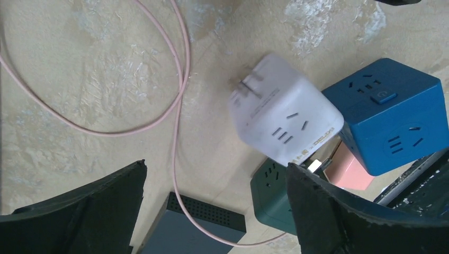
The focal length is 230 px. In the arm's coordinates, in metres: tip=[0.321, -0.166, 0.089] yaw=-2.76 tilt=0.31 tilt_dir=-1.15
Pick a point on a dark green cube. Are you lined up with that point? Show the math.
Dark green cube: at (272, 196)
Spot straight below the gripper: (219, 114)
Gap right in the picture ≈ 0.048 m
Gap up in the picture ≈ -0.056 m
Picture right, in the arm's axes = (cos(yaw), sin(yaw)) = (cos(-2.76), sin(-2.76)) = (-0.928, -0.372)
Picture up, in the arm's axes = (-sin(yaw), cos(yaw)) = (0.372, -0.928)
Move = gap right × picture right + gap up × picture up = 0.048 × (-0.928, -0.372) + (-0.056) × (0.372, -0.928) = (-0.065, 0.034) m
New position = tip + move = (0.321, -0.166) + (-0.065, 0.034) = (0.256, -0.132) m
Distance to move = √((-0.065)² + 0.034²) = 0.073 m
Lined up (within 0.02 m)? 0.073 ≥ 0.02, so no
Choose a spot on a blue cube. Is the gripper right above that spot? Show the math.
Blue cube: at (386, 114)
Spot straight below the gripper: (219, 114)
Gap right in the picture ≈ 0.111 m
Gap up in the picture ≈ 0.031 m
Picture right, in the arm's axes = (cos(yaw), sin(yaw)) = (cos(-2.76), sin(-2.76)) = (-0.928, -0.372)
Picture up, in the arm's axes = (-sin(yaw), cos(yaw)) = (0.372, -0.928)
Move = gap right × picture right + gap up × picture up = 0.111 × (-0.928, -0.372) + 0.031 × (0.372, -0.928) = (-0.091, -0.070) m
New position = tip + move = (0.321, -0.166) + (-0.091, -0.070) = (0.230, -0.236) m
Distance to move = √((-0.091)² + (-0.070)²) = 0.115 m
Lined up (within 0.02 m)? 0.115 ≥ 0.02, so no
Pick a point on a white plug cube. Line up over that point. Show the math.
White plug cube: at (286, 119)
Spot straight below the gripper: (219, 114)
Gap right in the picture ≈ 0.045 m
Gap up in the picture ≈ 0.028 m, ignoring height (the point only appears below the landing spot because of the viewpoint)
Picture right, in the arm's axes = (cos(yaw), sin(yaw)) = (cos(-2.76), sin(-2.76)) = (-0.928, -0.372)
Picture up, in the arm's axes = (-sin(yaw), cos(yaw)) = (0.372, -0.928)
Move = gap right × picture right + gap up × picture up = 0.045 × (-0.928, -0.372) + 0.028 × (0.372, -0.928) = (-0.031, -0.043) m
New position = tip + move = (0.321, -0.166) + (-0.031, -0.043) = (0.290, -0.209) m
Distance to move = √((-0.031)² + (-0.043)²) = 0.053 m
Lined up to begin with (within 0.02 m)? 0.053 ≥ 0.02, so no
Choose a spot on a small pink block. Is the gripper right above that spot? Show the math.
Small pink block: at (347, 172)
Spot straight below the gripper: (219, 114)
Gap right in the picture ≈ 0.124 m
Gap up in the picture ≈ -0.050 m
Picture right, in the arm's axes = (cos(yaw), sin(yaw)) = (cos(-2.76), sin(-2.76)) = (-0.928, -0.372)
Picture up, in the arm's axes = (-sin(yaw), cos(yaw)) = (0.372, -0.928)
Move = gap right × picture right + gap up × picture up = 0.124 × (-0.928, -0.372) + (-0.050) × (0.372, -0.928) = (-0.134, 0.000) m
New position = tip + move = (0.321, -0.166) + (-0.134, 0.000) = (0.187, -0.166) m
Distance to move = √((-0.134)² + 0.000²) = 0.134 m
Lined up (within 0.02 m)? 0.134 ≥ 0.02, so no
